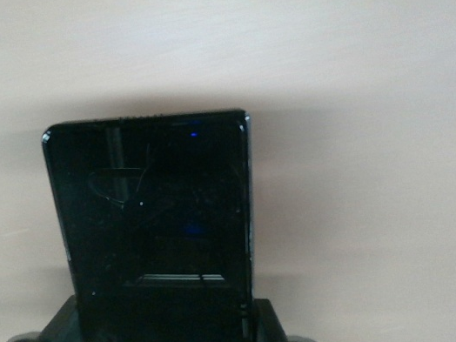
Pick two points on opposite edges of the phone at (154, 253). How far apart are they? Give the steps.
Real size ≈ 6.9 cm
Edge pixels: (67, 255), (251, 251)
Apparent size = √((251 - 67)² + (255 - 251)²) = 184 px
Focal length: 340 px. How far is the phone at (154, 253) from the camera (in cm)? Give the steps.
Distance = focal length × real size / apparent size = 340 × 6.9 / 184 = 12.8 cm
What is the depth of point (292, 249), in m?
0.163
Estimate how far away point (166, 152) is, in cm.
11.2
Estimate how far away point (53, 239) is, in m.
0.164
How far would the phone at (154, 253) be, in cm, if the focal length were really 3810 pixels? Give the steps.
Distance = focal length × real size / apparent size = 3810 × 6.9 / 184 = 142.9 cm
